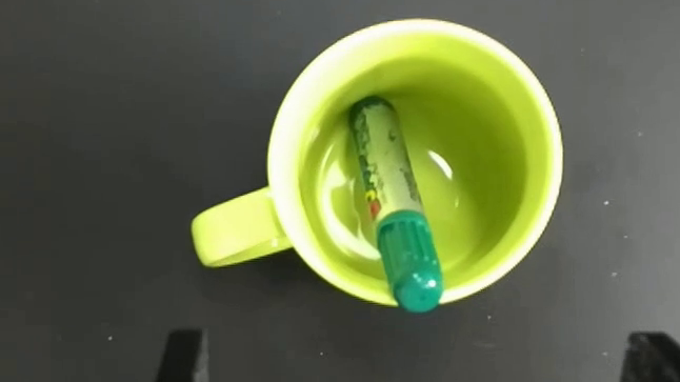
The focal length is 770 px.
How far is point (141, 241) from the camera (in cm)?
34.3
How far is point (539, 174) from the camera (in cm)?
23.0
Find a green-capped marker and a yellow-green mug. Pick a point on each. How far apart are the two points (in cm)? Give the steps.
Green-capped marker: pixel (412, 267), depth ≈ 21.7 cm
Yellow-green mug: pixel (463, 91), depth ≈ 26.3 cm
Offset in the image plane ≈ 6.6 cm
Depth offset = 26.3 - 21.7 = 4.6 cm
Distance = sqrt(offset in the image plane^2 + depth offset^2) = sqrt(6.6^2 + 4.6^2) = 8.0 cm
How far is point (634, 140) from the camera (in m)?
0.310
